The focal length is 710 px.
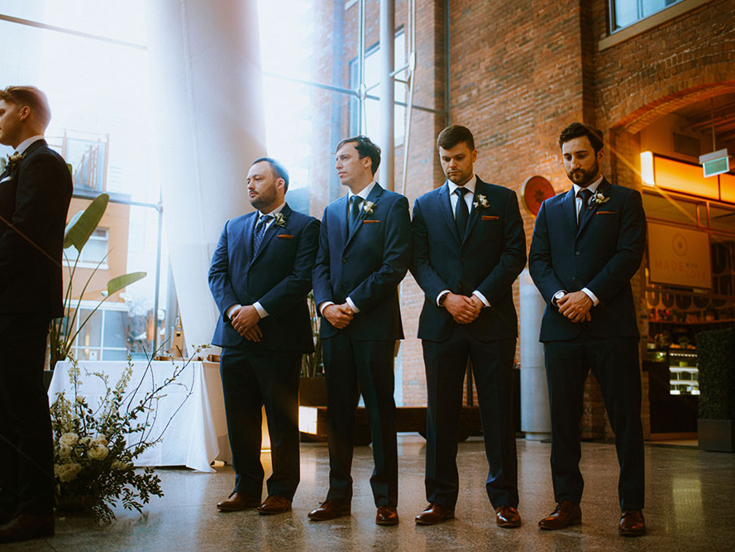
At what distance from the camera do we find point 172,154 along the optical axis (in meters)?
4.81

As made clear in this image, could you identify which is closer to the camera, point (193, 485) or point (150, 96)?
point (193, 485)

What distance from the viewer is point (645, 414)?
8.47m

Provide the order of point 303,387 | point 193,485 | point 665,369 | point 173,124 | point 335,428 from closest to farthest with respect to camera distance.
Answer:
point 335,428 < point 193,485 < point 173,124 < point 303,387 < point 665,369

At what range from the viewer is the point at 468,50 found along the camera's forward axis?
10705 millimetres

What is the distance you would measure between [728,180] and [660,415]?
4.24m

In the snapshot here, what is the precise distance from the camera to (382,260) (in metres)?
3.11

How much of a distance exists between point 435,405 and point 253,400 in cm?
86

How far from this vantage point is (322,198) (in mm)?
10792

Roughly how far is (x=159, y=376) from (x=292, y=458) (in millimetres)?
1930

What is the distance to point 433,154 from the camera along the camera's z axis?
10.8m

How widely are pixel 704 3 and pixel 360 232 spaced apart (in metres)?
6.17

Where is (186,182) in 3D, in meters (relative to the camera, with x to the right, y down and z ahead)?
(-1.23, -0.63, 4.79)

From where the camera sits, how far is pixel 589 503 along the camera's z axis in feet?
11.4

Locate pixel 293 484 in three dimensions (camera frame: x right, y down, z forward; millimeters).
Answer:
(-328, 929, 3156)

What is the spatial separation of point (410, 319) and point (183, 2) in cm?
687

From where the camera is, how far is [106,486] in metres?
3.13

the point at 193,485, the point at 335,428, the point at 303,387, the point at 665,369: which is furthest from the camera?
the point at 665,369

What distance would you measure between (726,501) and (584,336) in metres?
1.50

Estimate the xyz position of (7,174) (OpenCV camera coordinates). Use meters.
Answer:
(-1.40, -0.40, 2.76)

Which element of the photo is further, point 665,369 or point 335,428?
point 665,369

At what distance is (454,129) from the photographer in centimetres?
310
